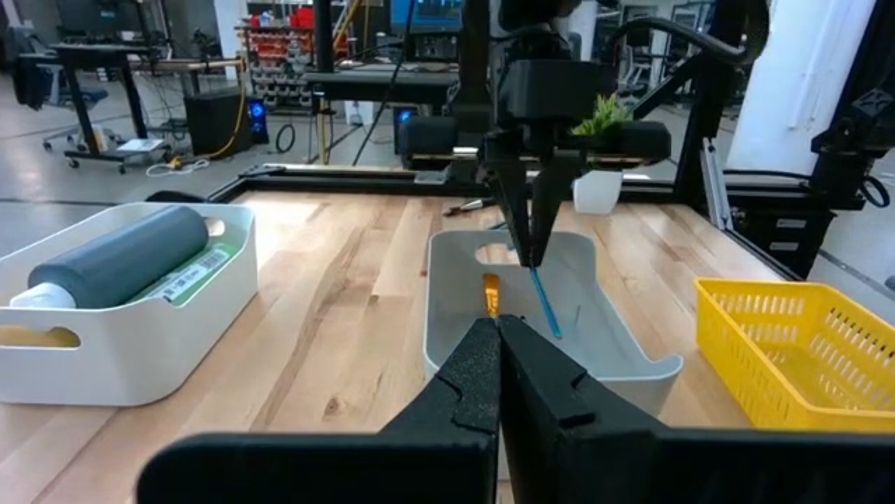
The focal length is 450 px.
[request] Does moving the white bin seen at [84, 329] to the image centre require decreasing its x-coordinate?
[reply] No
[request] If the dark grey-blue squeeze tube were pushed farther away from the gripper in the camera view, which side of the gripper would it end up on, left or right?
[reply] Left
